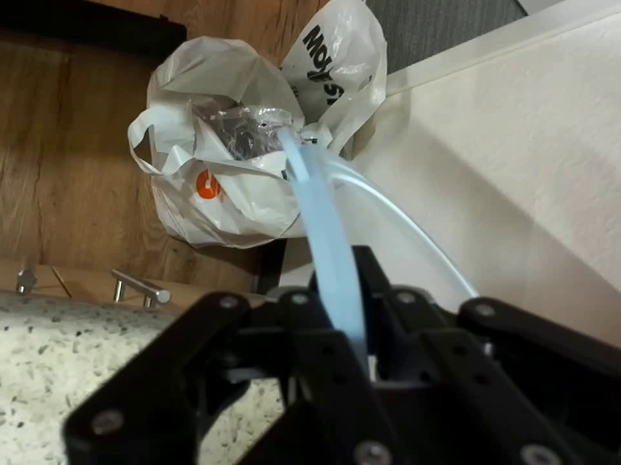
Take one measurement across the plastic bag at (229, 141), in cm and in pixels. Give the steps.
Physical span ≈ 37.8 cm
Opposite edges: (140, 167), (383, 99)
Apparent span = √((383 - 140)² + (167 - 99)²) = 252 px
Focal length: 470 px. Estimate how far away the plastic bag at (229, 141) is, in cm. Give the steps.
Distance from the camera = focal length · physical span / apparent span = 470 · 37.8 / 252 = 70.5 cm
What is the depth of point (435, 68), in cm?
73.8
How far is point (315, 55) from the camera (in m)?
0.869
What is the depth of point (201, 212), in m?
0.807
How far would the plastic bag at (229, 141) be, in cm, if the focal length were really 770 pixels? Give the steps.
Distance from the camera = focal length · physical span / apparent span = 770 · 37.8 / 252 = 115.5 cm
